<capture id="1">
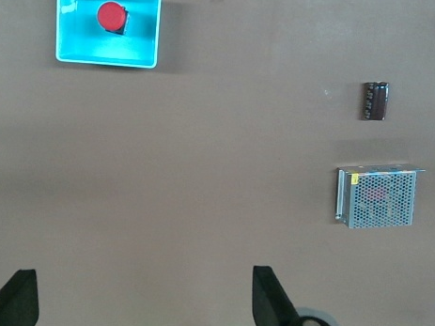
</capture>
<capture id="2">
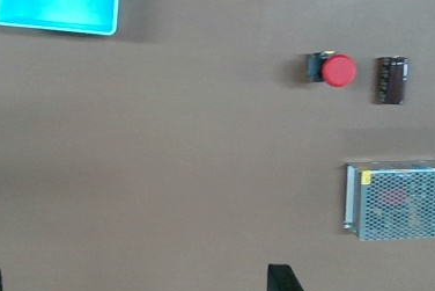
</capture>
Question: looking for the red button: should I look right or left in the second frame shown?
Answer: right

